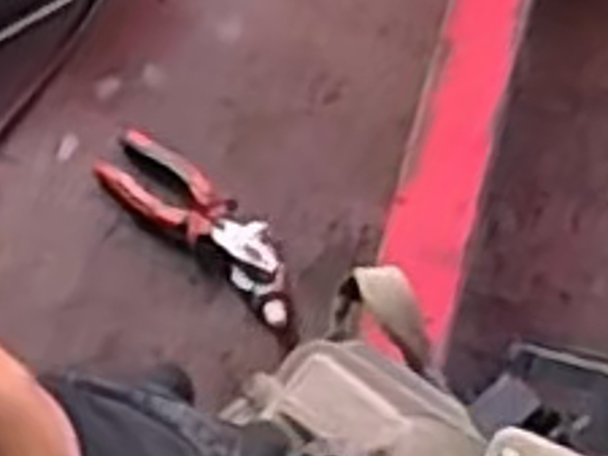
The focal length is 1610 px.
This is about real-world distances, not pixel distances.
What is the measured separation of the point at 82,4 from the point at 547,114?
463 mm

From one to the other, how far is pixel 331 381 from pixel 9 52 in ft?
3.09

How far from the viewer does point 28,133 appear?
151.7 centimetres

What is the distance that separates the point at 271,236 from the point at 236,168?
0.08 m

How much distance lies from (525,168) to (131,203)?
1.246 ft

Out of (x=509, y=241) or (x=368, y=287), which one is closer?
(x=368, y=287)

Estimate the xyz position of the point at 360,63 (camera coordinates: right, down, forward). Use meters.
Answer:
(0.054, -0.157, 1.539)

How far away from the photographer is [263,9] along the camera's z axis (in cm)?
158.2

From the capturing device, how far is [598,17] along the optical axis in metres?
1.58

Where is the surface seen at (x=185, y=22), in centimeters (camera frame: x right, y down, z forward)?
(-11.5, -20.0, 157.6)

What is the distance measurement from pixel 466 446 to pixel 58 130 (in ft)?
2.99

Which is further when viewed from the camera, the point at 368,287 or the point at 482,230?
the point at 482,230

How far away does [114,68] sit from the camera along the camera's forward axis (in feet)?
5.09

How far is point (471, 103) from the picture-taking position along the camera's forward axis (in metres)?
1.38

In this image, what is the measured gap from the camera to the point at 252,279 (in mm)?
1422

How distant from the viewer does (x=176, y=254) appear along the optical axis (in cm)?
144.6

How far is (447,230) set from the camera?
1313 millimetres

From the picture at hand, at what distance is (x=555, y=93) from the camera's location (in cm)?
155.3

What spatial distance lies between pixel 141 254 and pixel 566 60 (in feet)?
1.50

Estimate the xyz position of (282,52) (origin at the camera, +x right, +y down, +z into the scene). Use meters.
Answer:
(-0.021, -0.170, 1.560)
